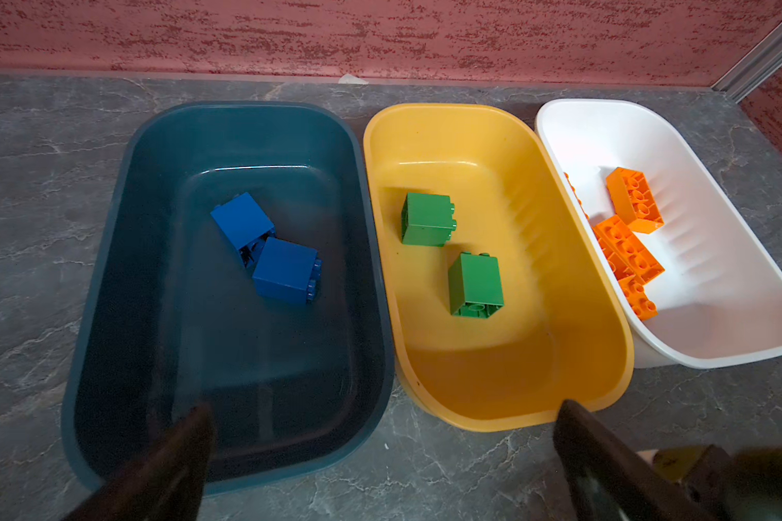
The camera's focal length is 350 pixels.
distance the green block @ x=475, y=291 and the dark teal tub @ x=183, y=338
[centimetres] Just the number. 21
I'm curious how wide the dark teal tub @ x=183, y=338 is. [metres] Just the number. 0.17
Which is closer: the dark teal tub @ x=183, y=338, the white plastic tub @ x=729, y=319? dark teal tub
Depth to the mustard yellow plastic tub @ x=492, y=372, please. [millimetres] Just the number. 268
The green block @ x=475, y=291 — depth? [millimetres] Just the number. 264
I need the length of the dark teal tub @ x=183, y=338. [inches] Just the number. 10
